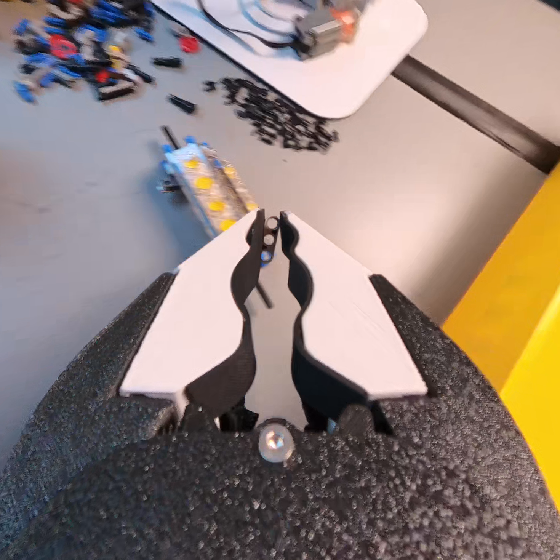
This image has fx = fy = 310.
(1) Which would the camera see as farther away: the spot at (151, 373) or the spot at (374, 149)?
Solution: the spot at (374, 149)
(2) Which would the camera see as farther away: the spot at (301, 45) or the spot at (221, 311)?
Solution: the spot at (301, 45)
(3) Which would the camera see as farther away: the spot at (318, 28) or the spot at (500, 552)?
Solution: the spot at (318, 28)
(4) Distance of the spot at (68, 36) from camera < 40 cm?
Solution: Yes
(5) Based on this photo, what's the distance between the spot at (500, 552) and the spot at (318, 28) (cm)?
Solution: Somewhere around 29.4 cm.
